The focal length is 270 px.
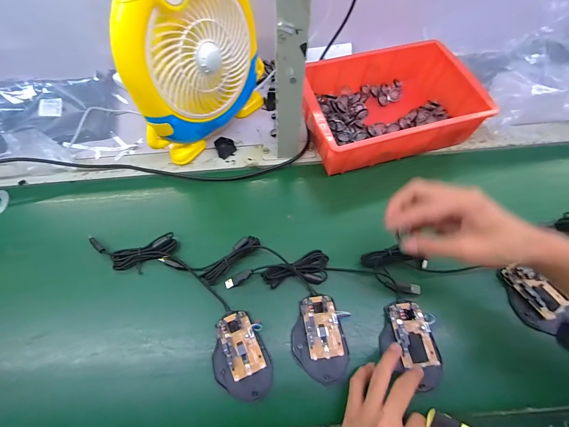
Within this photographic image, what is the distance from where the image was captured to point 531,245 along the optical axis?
276 mm

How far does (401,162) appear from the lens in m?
0.53

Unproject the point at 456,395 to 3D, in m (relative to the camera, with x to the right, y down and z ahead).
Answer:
(0.281, 0.301, 0.452)

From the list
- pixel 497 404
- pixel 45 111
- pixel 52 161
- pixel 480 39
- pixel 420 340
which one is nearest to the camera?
pixel 420 340

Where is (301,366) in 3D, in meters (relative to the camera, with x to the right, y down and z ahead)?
(0.022, 0.202, 0.354)

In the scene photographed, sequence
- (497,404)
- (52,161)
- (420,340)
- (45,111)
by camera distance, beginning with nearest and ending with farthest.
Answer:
(420,340)
(497,404)
(52,161)
(45,111)

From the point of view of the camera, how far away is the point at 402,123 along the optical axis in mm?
544

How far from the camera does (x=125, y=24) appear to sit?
33.3 centimetres

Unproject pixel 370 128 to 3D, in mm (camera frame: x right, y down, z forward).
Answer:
(158, -156, 525)

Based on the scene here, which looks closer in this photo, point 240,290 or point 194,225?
point 240,290

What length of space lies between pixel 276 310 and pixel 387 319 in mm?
156

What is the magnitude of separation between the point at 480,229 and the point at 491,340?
0.27 m

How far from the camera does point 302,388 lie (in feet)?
1.12

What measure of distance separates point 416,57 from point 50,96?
0.77 meters

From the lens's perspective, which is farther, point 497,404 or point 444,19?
point 444,19

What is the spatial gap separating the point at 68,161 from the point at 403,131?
59.0 cm

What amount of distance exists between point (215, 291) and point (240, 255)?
2.55 inches

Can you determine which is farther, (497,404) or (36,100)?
(36,100)

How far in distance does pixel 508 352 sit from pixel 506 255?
0.803 feet

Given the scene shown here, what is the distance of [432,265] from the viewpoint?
409 mm

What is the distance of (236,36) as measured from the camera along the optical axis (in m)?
0.44

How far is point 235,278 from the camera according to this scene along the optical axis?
0.40 m

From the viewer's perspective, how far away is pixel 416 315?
38.2 centimetres
